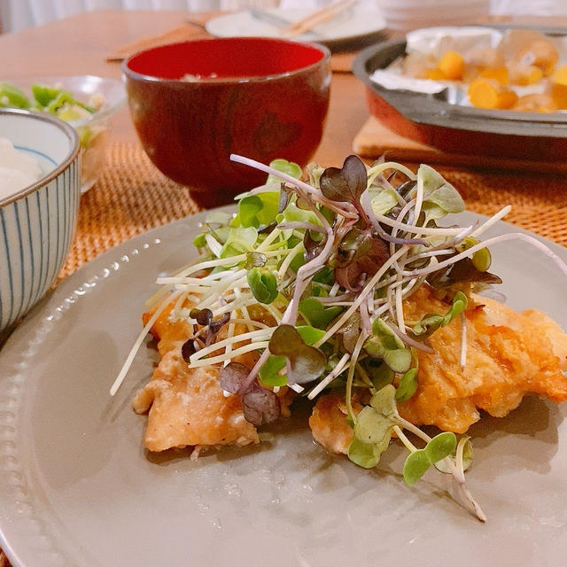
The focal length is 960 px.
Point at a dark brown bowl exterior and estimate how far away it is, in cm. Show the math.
Pixel: (229, 126)
Opposite edges: (140, 138), (326, 112)
Apparent size = √((326 - 140)² + (138 - 112)²) = 188 px
Real size ≈ 10.0 cm
Depth = focal length × real size / apparent size = 960 × 10.0 / 188 = 51.1 cm
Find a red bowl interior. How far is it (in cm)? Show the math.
Pixel: (225, 58)
Opposite edges: (126, 66), (324, 53)
Apparent size = √((324 - 126)² + (66 - 53)²) = 198 px
Real size ≈ 12.2 cm
Depth = focal length × real size / apparent size = 960 × 12.2 / 198 = 59.2 cm
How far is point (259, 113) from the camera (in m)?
0.506
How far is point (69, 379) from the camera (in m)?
0.412
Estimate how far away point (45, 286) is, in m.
0.446
